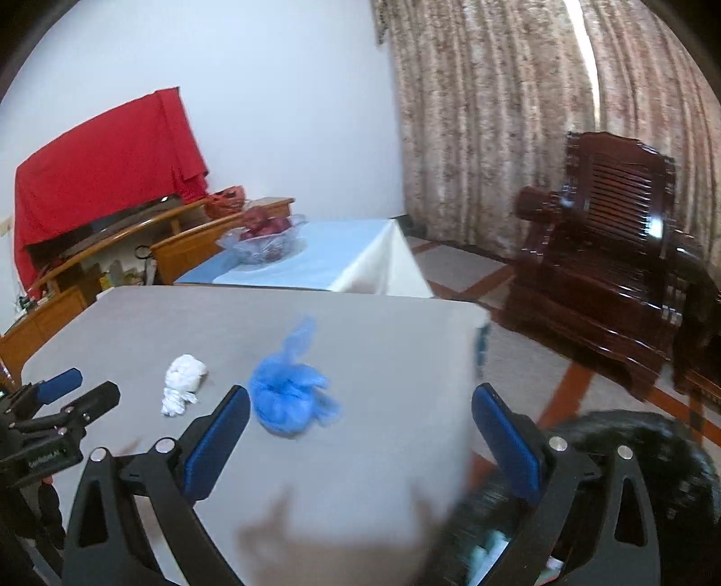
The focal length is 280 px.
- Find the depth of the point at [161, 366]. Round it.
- Approx. 14 inches
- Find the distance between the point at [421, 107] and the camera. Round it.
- Approx. 72 inches
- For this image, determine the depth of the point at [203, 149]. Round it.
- Approx. 50 inches
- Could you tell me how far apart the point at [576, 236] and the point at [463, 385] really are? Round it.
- Approx. 56 inches
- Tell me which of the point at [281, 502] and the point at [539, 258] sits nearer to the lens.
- The point at [281, 502]
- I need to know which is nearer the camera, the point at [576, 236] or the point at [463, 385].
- The point at [463, 385]
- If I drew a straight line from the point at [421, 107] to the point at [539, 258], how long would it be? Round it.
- Approx. 69 inches
